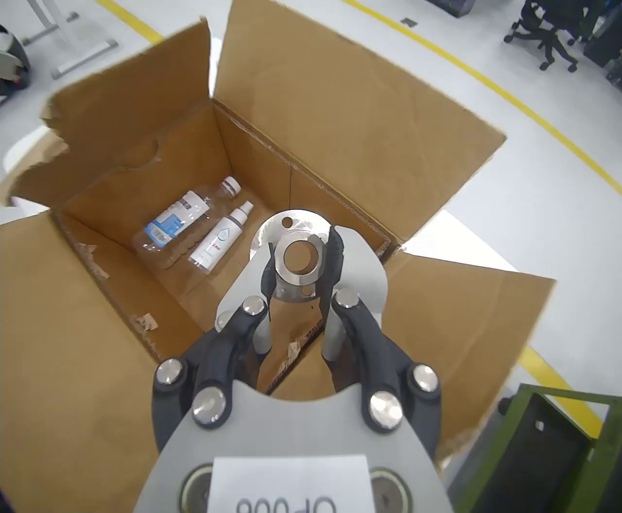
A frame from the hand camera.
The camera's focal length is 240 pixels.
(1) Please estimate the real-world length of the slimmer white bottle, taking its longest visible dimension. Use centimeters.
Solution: 13.6 centimetres
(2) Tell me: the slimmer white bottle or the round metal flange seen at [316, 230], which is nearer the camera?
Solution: the round metal flange
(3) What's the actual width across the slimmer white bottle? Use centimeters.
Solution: 3.8 centimetres
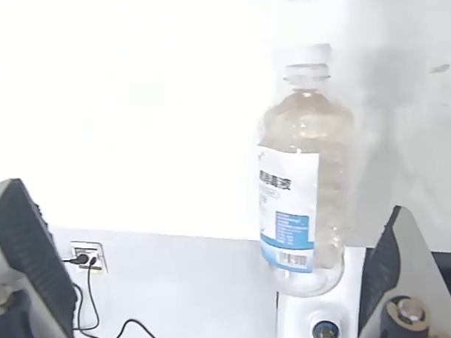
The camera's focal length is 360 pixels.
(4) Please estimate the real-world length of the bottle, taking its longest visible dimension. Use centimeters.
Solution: 17.6 centimetres
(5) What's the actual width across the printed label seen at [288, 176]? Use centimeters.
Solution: 4.1 centimetres
